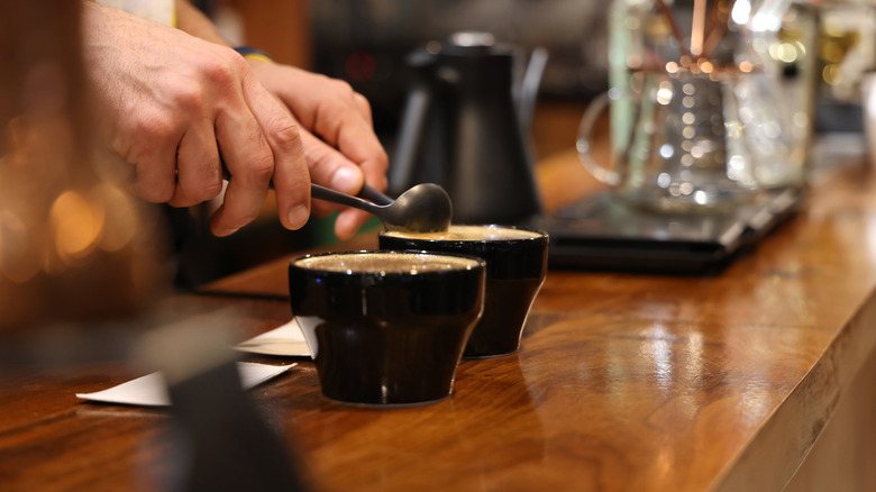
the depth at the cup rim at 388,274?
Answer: 74.1 cm
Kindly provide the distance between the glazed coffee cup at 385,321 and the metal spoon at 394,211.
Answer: 17.3 cm
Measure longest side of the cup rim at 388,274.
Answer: 9.4 cm
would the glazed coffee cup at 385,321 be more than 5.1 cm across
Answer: yes
